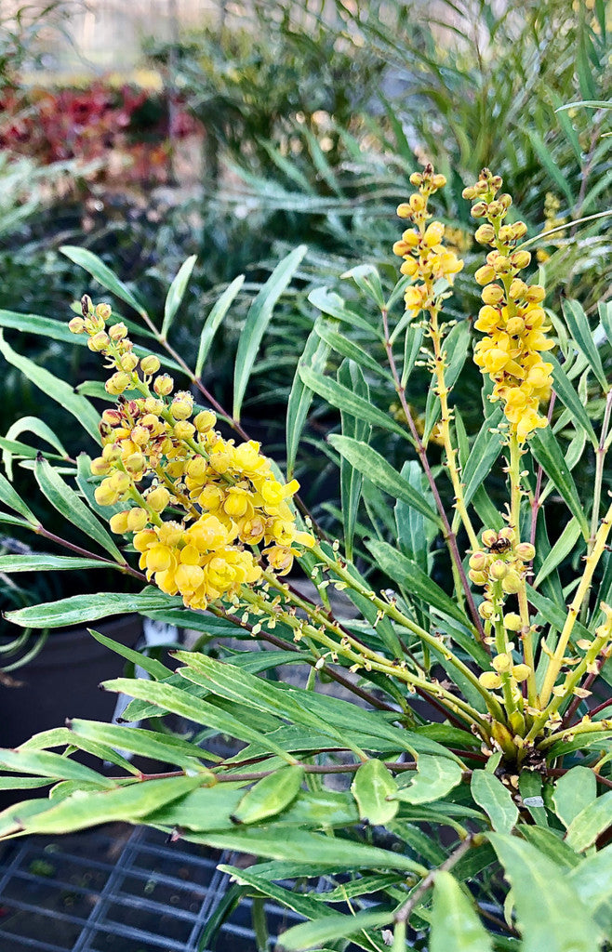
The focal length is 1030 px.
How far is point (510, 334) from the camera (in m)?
0.47
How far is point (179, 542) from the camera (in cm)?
42.5
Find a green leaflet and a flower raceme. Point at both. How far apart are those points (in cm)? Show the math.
Green leaflet: pixel (110, 804), depth ≈ 36.2 cm
Flower raceme: pixel (184, 482), depth ≈ 45.6 cm
Offset across the image ≈ 11.4 cm
Depth offset = 45.6 - 36.2 = 9.4 cm
Total distance = √(offset across the image² + depth offset²) = √(11.4² + 9.4²) = 14.8 cm
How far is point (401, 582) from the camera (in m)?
0.54
